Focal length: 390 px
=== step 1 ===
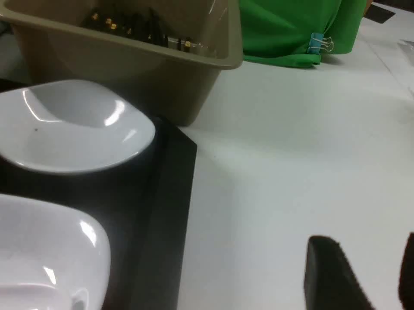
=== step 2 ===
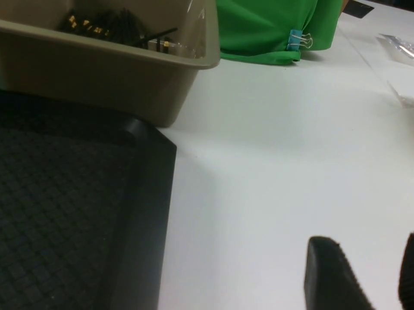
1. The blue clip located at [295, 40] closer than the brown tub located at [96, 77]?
No
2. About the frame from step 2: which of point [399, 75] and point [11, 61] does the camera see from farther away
Point [399, 75]
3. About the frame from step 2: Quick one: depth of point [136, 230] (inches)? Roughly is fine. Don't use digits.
Eleven inches
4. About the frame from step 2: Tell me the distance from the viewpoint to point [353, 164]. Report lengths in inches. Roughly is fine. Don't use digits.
Eighteen inches
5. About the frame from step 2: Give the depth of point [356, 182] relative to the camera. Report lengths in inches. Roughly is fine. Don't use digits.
Seventeen inches
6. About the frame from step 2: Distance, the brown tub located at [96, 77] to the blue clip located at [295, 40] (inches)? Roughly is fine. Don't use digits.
Fifteen inches
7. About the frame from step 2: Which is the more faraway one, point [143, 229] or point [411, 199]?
Point [411, 199]
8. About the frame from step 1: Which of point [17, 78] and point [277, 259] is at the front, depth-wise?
Point [277, 259]
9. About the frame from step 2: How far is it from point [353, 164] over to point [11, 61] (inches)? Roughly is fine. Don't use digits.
Fifteen inches
